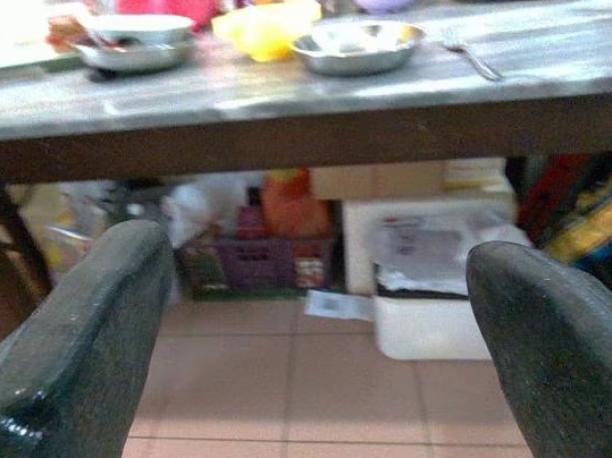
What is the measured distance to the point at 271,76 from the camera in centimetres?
52.9

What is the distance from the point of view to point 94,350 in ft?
0.204

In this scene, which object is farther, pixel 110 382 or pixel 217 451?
pixel 217 451

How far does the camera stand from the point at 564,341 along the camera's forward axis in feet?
0.230

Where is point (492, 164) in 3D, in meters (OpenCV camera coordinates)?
(0.454, -0.157, 1.129)

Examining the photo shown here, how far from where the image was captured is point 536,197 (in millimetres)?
1077

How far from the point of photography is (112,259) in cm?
7.8

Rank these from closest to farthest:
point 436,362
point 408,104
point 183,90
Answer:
point 408,104 → point 183,90 → point 436,362

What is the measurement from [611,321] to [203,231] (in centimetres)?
113.5

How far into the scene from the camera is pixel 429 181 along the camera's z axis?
1.035 metres

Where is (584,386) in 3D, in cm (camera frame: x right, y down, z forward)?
(3.9, 2.2, 6.6)

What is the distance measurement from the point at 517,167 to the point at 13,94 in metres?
1.095

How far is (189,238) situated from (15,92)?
58.3 centimetres

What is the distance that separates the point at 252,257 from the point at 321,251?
0.588 ft

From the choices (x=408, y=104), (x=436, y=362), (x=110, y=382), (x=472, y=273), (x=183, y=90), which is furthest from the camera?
(x=436, y=362)

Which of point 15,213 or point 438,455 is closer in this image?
point 438,455

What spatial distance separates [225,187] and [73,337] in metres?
1.128

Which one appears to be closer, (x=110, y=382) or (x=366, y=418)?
(x=110, y=382)

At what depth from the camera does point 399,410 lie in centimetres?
94.5

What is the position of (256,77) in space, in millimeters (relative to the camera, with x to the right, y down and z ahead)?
(-60, -179, 535)

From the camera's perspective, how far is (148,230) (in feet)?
0.301

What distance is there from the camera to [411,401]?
95.7 cm

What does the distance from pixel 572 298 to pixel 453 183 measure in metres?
1.050
